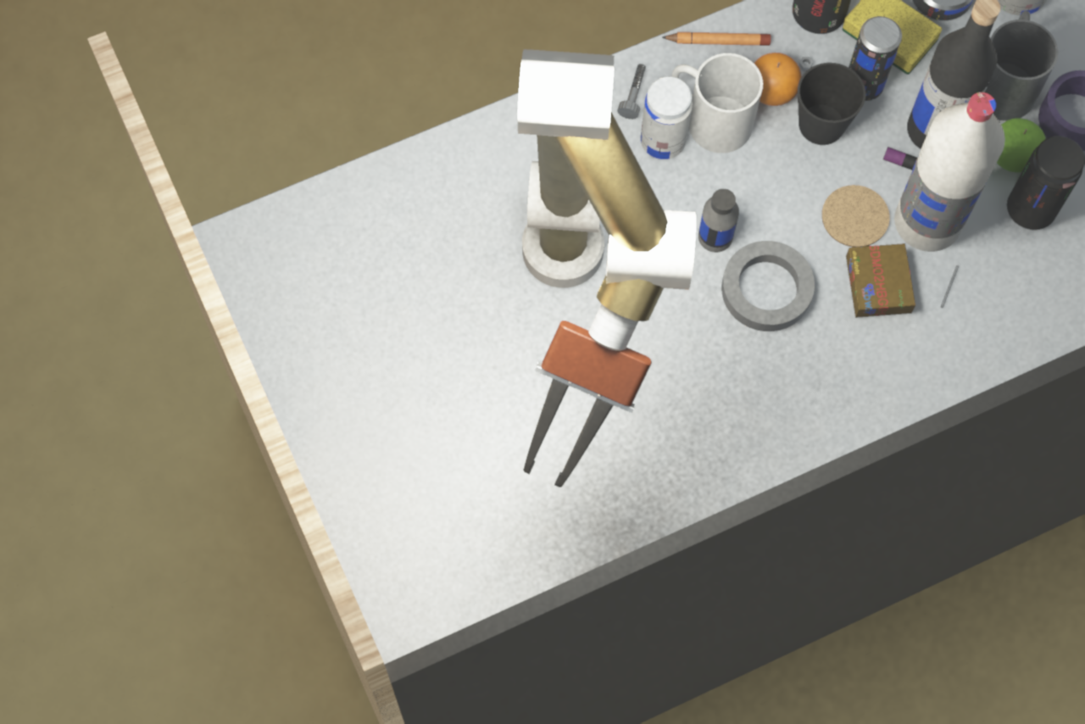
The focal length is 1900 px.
[request] Give an estimate of the distance between the sponge at (909, 24) and the can at (876, 53). Use metres. Number only.
[reply] 0.15
[request] In terms of distance to the camera, which is greater: the can at (876, 53) or the spot at (675, 223)?
[reply] can at (876, 53)
[request] I want to know how far the marker at (720, 38) is from the camera. Use metres. Number only.
[reply] 2.53
[request] Camera-to-sponge at (909, 24) range? Use metres. Number only.
[reply] 2.52
[request] Find the distance between the marker at (720, 38) and the bottle at (949, 174). Use metres. Number only.
[reply] 0.43
[request] How distant is the spot at (619, 100) from the spot at (857, 212)? Use metres. Number only.
[reply] 0.35
[request] How far away from the viewer does the bottle at (949, 174) sit? Use metres. Number only.
[reply] 2.24
[request] How much distance separates the camera from the spot at (709, 73)? Use metres. Number only.
[reply] 2.44
